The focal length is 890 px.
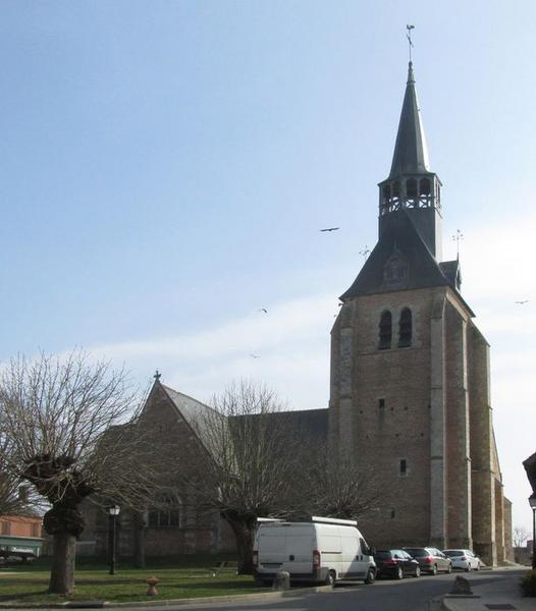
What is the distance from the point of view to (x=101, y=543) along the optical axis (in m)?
49.2

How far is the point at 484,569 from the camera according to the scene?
44938 millimetres

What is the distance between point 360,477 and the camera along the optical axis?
44625mm

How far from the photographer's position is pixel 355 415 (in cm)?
5259

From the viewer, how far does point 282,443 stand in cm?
4047

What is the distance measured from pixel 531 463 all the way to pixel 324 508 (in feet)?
53.5

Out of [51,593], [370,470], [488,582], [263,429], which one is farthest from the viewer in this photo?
[370,470]

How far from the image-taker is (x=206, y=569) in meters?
39.2

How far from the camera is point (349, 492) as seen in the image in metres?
42.7

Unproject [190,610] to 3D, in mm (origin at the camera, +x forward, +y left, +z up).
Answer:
(19594, 1725, -6755)

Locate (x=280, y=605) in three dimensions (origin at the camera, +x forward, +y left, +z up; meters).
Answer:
(20.72, -0.30, -7.02)

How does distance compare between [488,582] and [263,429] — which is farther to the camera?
[263,429]

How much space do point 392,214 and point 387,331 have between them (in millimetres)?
7652

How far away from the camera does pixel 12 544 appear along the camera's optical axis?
177ft

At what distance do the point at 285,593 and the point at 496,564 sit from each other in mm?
29871

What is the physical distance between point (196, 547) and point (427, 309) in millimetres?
19136

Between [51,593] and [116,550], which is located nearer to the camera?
[51,593]

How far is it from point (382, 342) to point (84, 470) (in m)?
31.9

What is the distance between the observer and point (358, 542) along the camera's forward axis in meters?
29.1

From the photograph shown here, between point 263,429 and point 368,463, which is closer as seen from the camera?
point 263,429

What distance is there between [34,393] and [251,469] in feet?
37.8

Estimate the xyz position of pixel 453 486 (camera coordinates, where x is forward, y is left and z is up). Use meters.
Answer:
(48.91, -10.27, -9.99)

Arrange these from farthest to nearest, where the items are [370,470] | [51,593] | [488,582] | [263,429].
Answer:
1. [370,470]
2. [263,429]
3. [488,582]
4. [51,593]
